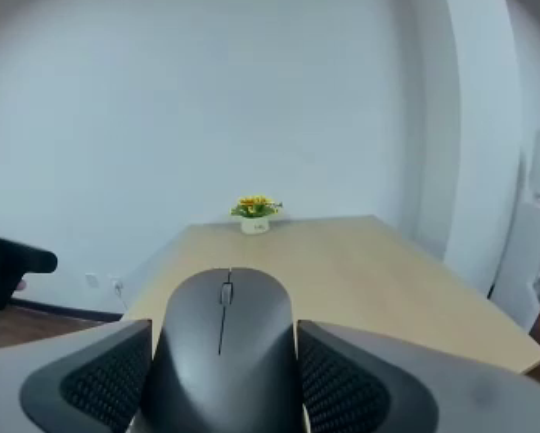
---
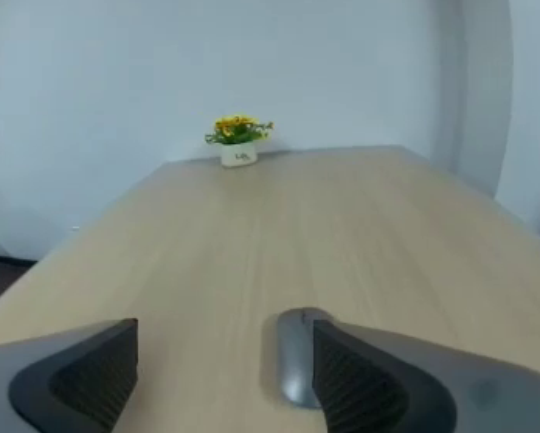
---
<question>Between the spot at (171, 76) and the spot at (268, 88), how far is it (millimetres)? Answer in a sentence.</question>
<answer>I'd say 383mm.</answer>
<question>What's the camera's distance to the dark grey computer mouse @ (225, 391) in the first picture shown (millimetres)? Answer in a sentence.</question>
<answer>I'd say 71mm.</answer>
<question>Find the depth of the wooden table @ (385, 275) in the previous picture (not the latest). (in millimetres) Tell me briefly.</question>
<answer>725mm or so.</answer>
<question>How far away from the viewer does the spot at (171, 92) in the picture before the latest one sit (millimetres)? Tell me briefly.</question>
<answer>About 993mm.</answer>
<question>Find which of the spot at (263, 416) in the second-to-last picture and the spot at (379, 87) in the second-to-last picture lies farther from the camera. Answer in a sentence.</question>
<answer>My answer is the spot at (379, 87) in the second-to-last picture.</answer>
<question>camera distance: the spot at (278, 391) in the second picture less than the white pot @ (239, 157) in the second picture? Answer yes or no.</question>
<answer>Yes</answer>
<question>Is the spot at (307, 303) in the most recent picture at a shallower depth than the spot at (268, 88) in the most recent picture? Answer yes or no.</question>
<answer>Yes</answer>
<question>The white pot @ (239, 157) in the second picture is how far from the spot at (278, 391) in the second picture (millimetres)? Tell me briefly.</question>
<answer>~698mm</answer>
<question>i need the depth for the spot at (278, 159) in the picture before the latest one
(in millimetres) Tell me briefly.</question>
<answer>About 1157mm.</answer>
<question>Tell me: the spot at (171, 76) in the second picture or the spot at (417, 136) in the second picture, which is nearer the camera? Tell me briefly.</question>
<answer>The spot at (171, 76) in the second picture.</answer>
